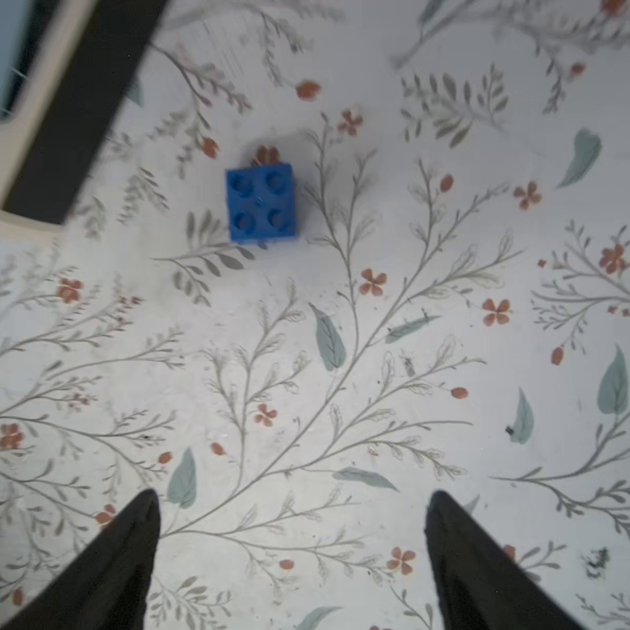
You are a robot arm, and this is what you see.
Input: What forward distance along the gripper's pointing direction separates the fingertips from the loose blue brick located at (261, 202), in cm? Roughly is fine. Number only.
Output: 11
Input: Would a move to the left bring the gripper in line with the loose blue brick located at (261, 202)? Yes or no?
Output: yes
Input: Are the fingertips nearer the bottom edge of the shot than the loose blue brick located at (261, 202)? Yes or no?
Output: yes
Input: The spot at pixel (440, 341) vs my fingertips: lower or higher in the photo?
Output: higher
